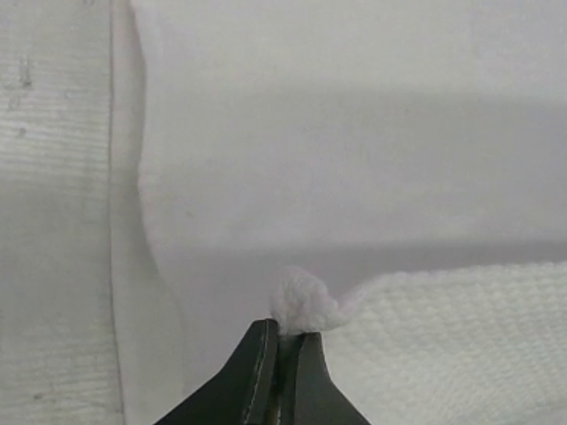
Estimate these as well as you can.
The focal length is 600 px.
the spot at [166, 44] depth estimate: 11.8 inches.
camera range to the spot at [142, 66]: 11.6 inches.
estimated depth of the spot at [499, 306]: 6.9 inches.
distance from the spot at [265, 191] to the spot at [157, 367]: 4.2 inches.
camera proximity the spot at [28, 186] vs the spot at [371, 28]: The spot at [28, 186].
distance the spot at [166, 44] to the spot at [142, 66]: 0.6 inches.
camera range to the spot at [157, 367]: 12.0 inches.
